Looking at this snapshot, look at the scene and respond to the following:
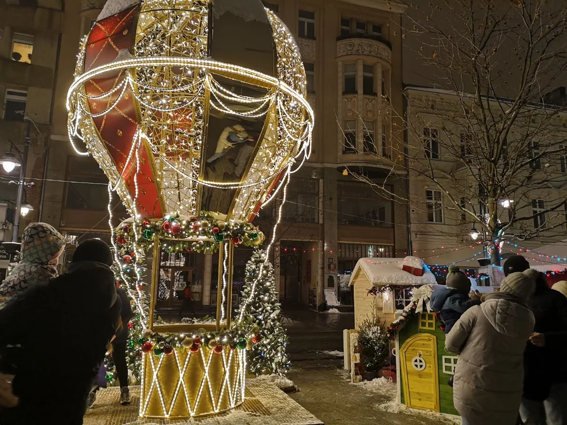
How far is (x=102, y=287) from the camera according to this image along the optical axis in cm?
244

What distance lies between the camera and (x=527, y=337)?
2.97m

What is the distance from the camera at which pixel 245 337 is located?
5.22 metres

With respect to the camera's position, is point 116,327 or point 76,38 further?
point 76,38

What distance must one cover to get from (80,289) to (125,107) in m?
3.00

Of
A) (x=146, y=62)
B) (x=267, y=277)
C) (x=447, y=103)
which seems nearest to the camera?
(x=146, y=62)

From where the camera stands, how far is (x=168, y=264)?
71.3ft

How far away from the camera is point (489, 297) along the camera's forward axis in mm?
3145

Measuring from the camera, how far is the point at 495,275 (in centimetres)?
902

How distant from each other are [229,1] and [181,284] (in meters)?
18.7

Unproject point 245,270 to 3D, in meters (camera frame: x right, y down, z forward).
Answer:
(-0.68, 1.05, 7.37)

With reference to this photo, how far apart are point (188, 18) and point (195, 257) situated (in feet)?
58.7

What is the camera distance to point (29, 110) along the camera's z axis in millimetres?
19312

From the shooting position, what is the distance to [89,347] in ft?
7.69

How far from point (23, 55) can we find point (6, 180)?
7000mm

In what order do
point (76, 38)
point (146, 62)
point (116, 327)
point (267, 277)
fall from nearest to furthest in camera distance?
point (116, 327), point (146, 62), point (267, 277), point (76, 38)

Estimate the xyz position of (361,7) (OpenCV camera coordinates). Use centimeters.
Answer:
(465, -1215, 2397)

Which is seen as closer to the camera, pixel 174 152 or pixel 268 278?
pixel 174 152

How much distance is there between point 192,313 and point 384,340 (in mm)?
9804

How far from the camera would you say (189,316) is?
1705 centimetres

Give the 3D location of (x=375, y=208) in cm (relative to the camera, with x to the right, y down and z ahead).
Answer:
(535, -26, 2350)

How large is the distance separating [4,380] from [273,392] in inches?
174
